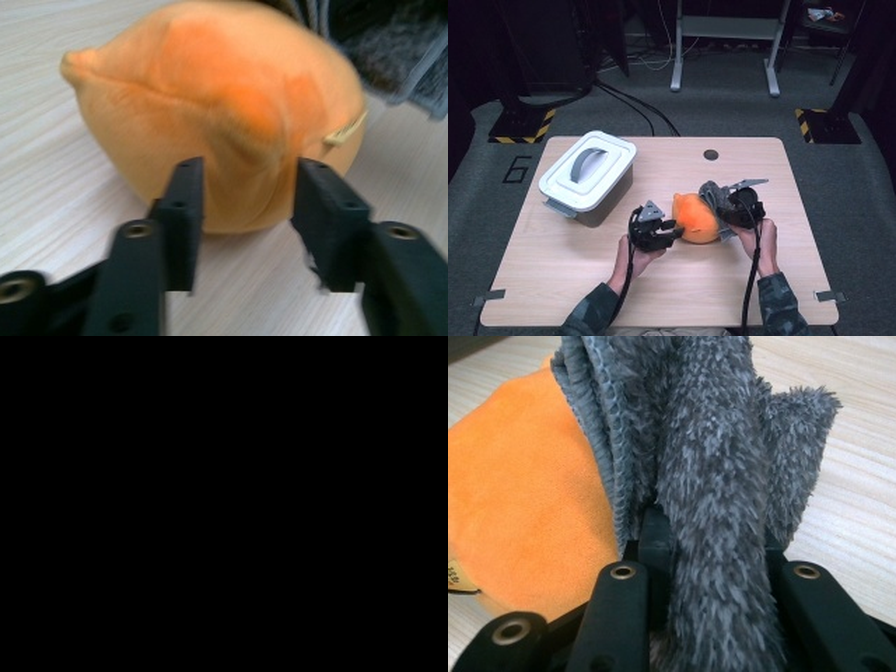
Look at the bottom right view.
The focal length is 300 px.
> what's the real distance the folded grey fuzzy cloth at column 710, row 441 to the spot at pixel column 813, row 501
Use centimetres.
about 14.5 cm
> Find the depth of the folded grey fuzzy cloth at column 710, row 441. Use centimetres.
about 7.9 cm
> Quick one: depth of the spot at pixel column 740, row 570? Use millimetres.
about 65 mm
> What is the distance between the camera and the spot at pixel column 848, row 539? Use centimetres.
about 18.7 cm
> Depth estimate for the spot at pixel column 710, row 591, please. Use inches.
about 2.5 in
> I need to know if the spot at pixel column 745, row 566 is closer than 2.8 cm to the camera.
no
